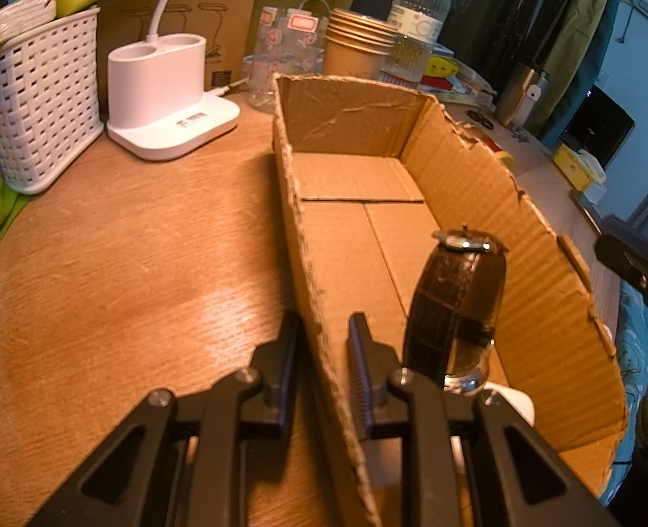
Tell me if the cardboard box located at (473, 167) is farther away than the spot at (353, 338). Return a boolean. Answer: true
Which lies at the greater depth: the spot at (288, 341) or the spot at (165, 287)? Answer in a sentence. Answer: The spot at (165, 287) is the farther one.
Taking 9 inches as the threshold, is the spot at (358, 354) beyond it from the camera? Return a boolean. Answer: false
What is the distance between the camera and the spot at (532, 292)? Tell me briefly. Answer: Maybe 4.9 inches.
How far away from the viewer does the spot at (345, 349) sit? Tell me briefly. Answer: Looks like 5.1 inches.
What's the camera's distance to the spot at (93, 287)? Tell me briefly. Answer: About 4.4 inches.
